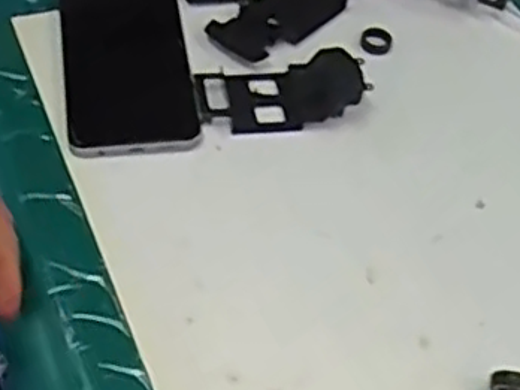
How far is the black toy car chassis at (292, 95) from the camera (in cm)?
50.4
